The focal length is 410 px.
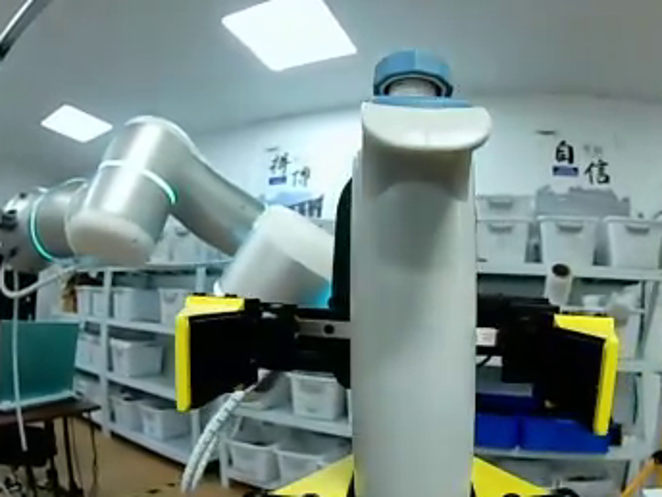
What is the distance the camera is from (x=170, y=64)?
2514 mm

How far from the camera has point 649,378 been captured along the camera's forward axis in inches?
62.85

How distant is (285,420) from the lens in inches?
80.44

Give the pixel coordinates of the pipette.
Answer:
[414,403]

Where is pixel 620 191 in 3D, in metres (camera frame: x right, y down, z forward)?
(1.677, -0.408, 1.957)

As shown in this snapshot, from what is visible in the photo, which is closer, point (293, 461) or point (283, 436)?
point (293, 461)

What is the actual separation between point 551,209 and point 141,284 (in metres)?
3.294

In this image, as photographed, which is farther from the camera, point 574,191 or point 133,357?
point 133,357

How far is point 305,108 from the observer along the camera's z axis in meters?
3.073

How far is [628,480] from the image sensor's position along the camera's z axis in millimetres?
1430

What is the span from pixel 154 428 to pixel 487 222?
2620 mm

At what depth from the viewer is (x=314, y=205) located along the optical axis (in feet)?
9.307

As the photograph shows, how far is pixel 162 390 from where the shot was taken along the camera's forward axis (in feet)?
8.322

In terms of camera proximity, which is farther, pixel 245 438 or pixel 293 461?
pixel 245 438

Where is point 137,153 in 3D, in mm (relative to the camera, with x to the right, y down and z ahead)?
(-251, -127, 471)

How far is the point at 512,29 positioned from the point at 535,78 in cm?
47.9

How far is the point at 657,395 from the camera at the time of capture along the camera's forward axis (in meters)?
1.548

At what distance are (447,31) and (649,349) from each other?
2.069 meters
